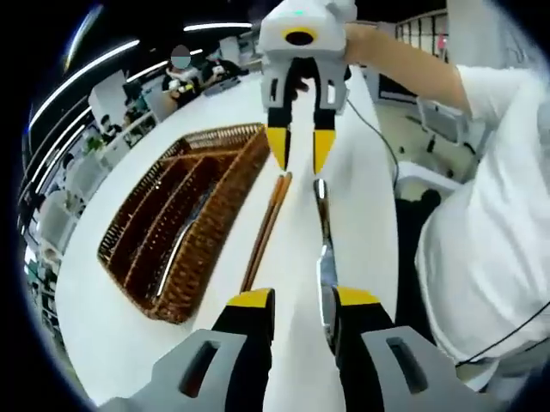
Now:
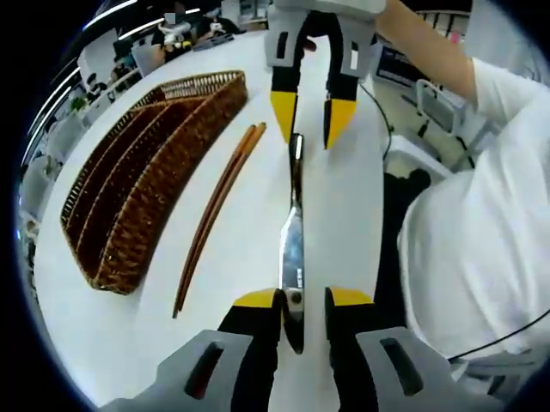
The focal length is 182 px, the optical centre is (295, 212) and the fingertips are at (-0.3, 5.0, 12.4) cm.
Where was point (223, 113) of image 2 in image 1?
[252, 165]
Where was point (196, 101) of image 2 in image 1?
[228, 156]
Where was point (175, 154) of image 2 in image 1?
[219, 204]
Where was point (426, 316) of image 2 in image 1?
[446, 322]
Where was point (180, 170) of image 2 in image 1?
[223, 217]
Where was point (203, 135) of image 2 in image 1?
[239, 186]
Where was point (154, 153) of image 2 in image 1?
[199, 203]
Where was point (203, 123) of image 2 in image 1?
[238, 176]
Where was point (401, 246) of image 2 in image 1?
[419, 265]
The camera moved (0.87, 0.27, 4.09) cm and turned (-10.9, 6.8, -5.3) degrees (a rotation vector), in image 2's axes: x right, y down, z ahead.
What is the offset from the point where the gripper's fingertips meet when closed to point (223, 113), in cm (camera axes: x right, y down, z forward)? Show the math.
Match in image 1: (252, 165)
Lens distortion: too large to triangulate
Estimated depth ≈ 20.4 cm
Right of the camera ≈ -9.7 cm
Down from the camera ≈ -13.2 cm
Offset = (right, down, depth) − fingertips = (-9.7, -13.2, 20.4) − (-0.3, 5.0, 12.4) = (-9.4, -18.2, 8.0) cm
If I closed now, would that point be between the fingertips? no
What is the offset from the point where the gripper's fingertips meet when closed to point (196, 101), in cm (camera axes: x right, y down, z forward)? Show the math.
Match in image 1: (228, 156)
Lens distortion: too large to triangulate
Estimated depth ≈ 18.4 cm
Right of the camera ≈ -13.3 cm
Down from the camera ≈ -14.9 cm
Offset = (right, down, depth) − fingertips = (-13.3, -14.9, 18.4) − (-0.3, 5.0, 12.4) = (-13.0, -19.9, 6.0) cm
If I closed now, would that point be between the fingertips? no
